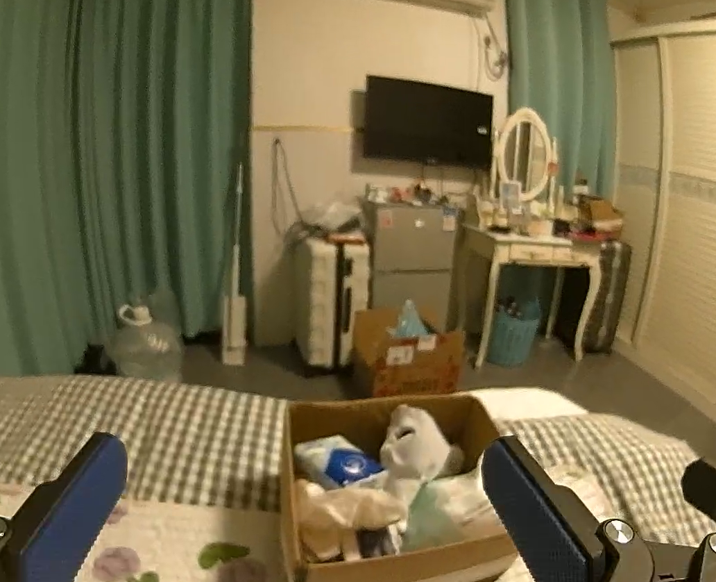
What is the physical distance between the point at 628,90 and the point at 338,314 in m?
2.322

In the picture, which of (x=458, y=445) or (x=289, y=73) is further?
(x=289, y=73)

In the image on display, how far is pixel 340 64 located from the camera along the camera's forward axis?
193.7 centimetres

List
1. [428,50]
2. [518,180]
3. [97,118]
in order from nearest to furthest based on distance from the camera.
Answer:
1. [97,118]
2. [428,50]
3. [518,180]

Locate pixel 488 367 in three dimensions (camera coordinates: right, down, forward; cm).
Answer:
(68.1, 38.6, 212.7)

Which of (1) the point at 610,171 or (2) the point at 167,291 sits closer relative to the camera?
(2) the point at 167,291

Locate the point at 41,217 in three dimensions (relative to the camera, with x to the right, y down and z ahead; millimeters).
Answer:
(-1289, -329, 1400)

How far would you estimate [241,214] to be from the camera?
2.067 m

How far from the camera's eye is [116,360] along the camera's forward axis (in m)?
1.456

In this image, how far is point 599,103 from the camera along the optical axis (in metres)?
2.217

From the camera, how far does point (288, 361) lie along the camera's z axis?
2.076 meters

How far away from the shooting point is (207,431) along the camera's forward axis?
486 mm

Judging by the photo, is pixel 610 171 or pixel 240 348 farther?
pixel 610 171

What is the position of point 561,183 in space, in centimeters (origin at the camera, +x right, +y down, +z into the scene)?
(122.7, -64.3, 229.8)

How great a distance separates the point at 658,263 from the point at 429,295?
1.461 m

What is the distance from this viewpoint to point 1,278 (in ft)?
3.553

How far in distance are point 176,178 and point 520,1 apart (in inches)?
85.70

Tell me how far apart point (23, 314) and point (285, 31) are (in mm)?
1754

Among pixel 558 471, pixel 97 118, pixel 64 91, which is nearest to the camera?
pixel 558 471

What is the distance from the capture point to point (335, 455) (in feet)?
1.128

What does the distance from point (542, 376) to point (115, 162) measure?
8.000 feet

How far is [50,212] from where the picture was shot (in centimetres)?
148.0

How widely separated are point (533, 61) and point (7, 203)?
2.677 meters
